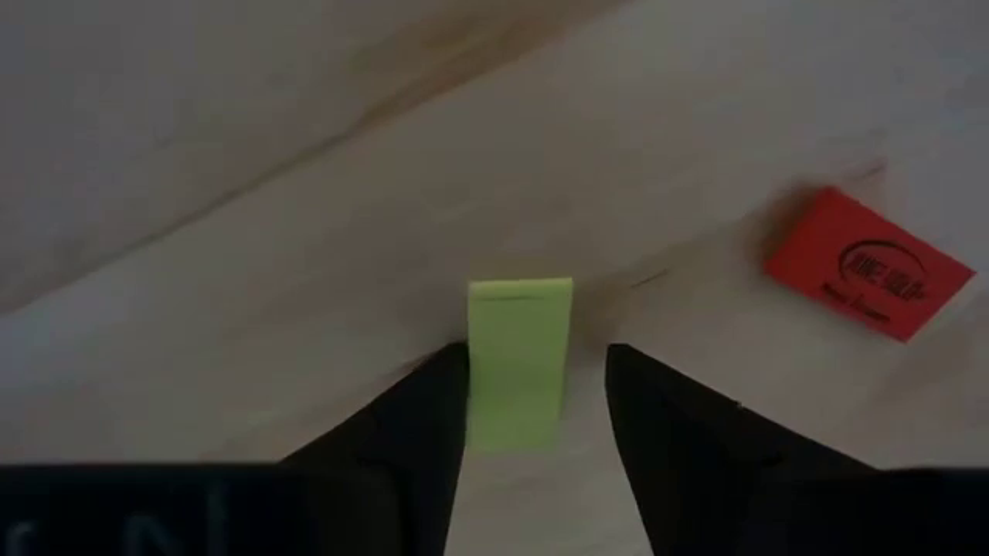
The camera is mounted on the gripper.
[request] How far the fingers are from the yellow-green eraser near (x=516, y=308)? Answer in a sentence.
[reply] That's about 0.015 m.
[request] Teleop check: in the wrist view, should I jog up or down to line up with the red eraser near (x=850, y=260), and how far? Answer in a sentence.
[reply] The red eraser near (x=850, y=260) is 0.024 m up.
[request] The red eraser near (x=850, y=260): left or right of the hand? Tell me briefly.
[reply] Going by the photo, right.
